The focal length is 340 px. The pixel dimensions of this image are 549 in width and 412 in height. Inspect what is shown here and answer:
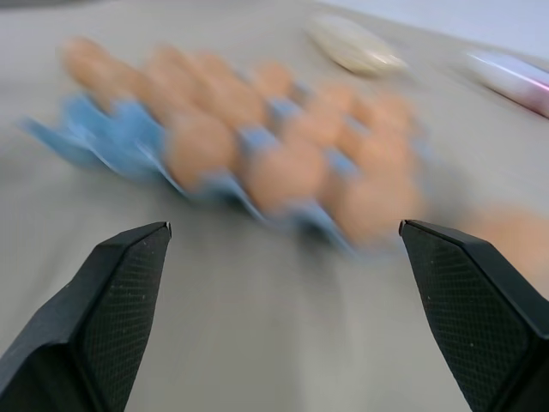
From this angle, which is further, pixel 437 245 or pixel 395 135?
pixel 395 135

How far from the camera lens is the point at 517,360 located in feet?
0.19

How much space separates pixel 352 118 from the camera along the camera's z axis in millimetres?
257

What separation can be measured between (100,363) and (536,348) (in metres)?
0.07

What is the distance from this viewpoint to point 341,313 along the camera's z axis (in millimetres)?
173

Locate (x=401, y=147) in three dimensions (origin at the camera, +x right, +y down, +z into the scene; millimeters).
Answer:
(90, -40, 230)

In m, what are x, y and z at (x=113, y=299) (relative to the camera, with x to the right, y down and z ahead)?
(-0.030, 0.018, 0.065)

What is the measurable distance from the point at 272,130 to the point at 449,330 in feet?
0.61

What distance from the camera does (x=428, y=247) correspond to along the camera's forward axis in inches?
3.48

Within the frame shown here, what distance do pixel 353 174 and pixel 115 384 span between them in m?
0.18

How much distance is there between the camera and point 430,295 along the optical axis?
0.09 metres

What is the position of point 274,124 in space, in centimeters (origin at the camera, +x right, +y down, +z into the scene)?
(0.4, -6.0, 24.7)

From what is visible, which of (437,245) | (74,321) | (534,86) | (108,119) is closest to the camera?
(74,321)

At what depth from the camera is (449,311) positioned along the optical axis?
0.254 ft

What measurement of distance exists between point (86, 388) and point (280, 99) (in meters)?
0.25

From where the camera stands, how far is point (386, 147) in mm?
227

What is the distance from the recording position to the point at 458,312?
74 mm

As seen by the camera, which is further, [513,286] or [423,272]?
[423,272]

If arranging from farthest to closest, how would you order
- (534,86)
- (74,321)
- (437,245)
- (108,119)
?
(534,86), (108,119), (437,245), (74,321)

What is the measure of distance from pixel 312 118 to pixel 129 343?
0.667 feet

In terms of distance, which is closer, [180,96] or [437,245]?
[437,245]

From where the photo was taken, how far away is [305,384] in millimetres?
145
